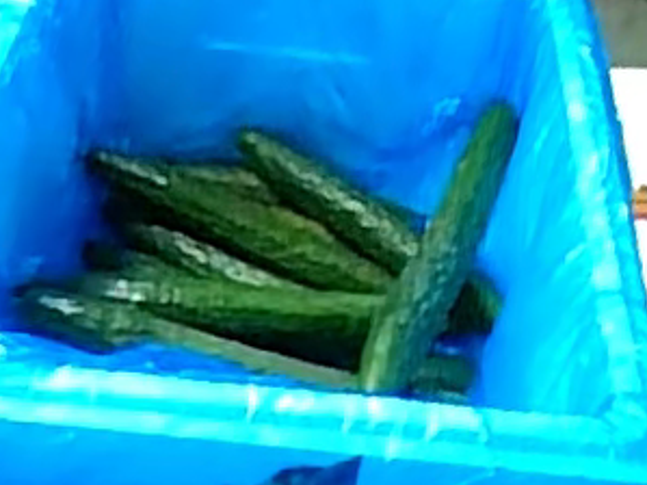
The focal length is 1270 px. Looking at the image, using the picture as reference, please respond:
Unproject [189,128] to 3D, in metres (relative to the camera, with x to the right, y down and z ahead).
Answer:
(-0.098, -0.083, 0.920)

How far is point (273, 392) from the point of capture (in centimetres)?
54.5

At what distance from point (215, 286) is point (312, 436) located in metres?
0.276

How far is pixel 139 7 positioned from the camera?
872 millimetres

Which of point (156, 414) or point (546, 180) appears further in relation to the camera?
point (546, 180)

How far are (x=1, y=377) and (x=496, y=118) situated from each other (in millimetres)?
460

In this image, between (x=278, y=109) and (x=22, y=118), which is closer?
(x=22, y=118)

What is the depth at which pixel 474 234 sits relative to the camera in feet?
2.649

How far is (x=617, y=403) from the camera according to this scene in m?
0.561

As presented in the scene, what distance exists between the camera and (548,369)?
24.51 inches

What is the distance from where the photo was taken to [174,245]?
0.868m

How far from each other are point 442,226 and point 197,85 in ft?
0.704

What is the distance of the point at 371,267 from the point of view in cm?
85.0

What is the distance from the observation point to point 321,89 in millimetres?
902

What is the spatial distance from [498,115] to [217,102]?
199 mm

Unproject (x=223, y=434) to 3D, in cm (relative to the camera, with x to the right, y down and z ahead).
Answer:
(-4.3, 8.3, 54.3)

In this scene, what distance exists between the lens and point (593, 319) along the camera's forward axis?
2.012 ft

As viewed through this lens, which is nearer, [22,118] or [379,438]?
[379,438]

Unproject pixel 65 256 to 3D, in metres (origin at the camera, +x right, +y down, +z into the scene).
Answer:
(-0.174, 0.009, 0.847)

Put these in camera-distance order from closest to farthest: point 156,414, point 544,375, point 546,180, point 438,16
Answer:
point 156,414
point 544,375
point 546,180
point 438,16

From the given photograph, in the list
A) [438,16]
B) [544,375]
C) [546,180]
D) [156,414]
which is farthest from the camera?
[438,16]

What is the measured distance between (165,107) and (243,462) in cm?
42.0
